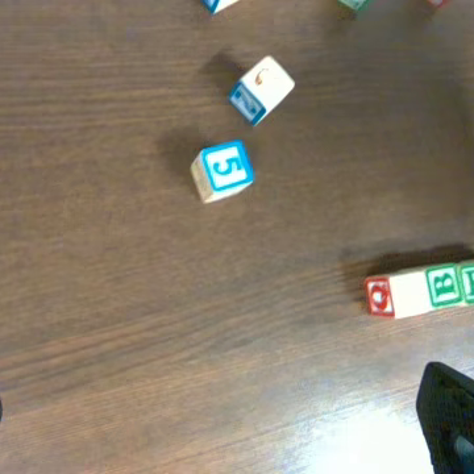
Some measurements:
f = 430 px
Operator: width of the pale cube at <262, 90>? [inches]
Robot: I'd put it at 1.7 in.
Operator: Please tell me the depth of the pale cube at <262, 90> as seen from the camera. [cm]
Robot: Roughly 29.9 cm.
